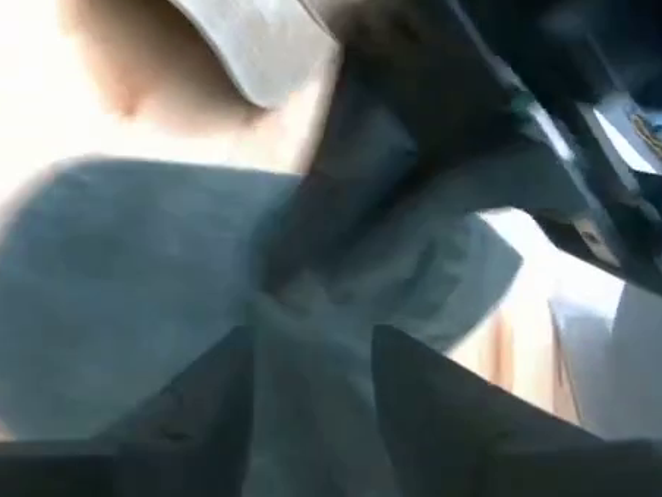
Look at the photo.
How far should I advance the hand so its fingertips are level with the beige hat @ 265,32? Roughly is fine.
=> 18 cm
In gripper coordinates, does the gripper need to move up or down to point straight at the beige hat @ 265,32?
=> up
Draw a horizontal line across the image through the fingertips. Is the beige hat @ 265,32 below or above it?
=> above
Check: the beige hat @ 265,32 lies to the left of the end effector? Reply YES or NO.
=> YES
